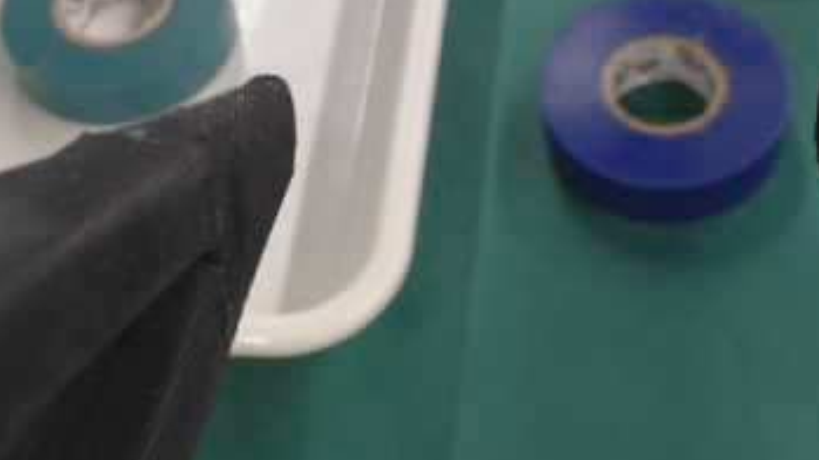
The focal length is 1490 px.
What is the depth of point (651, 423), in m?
0.398
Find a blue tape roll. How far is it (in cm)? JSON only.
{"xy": [691, 170], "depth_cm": 42.8}
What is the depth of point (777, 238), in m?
0.433
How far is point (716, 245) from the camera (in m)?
0.432
